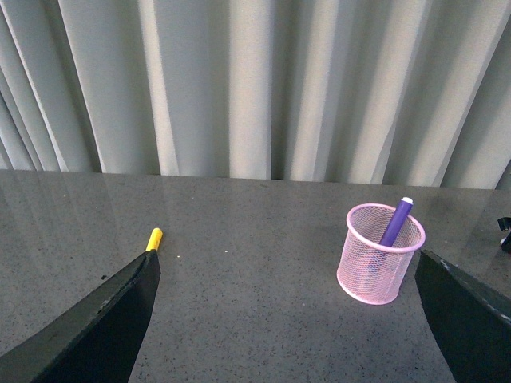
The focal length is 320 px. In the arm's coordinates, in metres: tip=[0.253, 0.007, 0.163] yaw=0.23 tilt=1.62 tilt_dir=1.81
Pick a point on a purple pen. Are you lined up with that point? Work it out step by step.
Purple pen: pixel (405, 205)
Where the gripper would land if lowered vertically: below the image
Error right in the image ≈ 0.176 m
Error up in the image ≈ 0.255 m
Image right, in the arm's axes = (cos(yaw), sin(yaw)) = (cos(0.23), sin(0.23)) = (0.974, 0.228)
Image up, in the arm's axes = (-sin(yaw), cos(yaw)) = (-0.228, 0.974)
Move = error right · image right + error up · image up = 0.176 · (0.974, 0.228) + 0.255 · (-0.228, 0.974) = (0.113, 0.288) m
New position = tip + move = (0.253, 0.007) + (0.113, 0.288) = (0.366, 0.295) m
Length of the move = √(0.113² + 0.288²) = 0.309 m
Lined up (within 0.02 m)? 0.309 ≥ 0.02, so no
